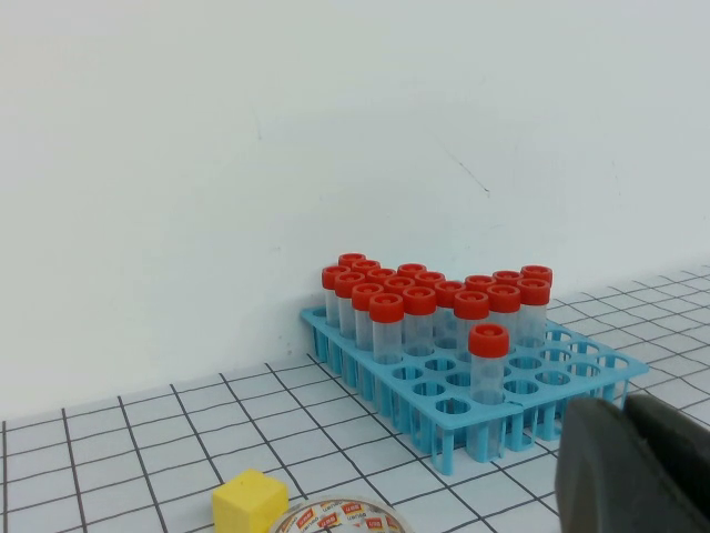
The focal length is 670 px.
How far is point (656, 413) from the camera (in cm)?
10.4
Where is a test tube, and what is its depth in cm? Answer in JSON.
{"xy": [419, 299], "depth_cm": 57.2}
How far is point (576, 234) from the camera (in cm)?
83.8
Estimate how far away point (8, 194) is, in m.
0.542
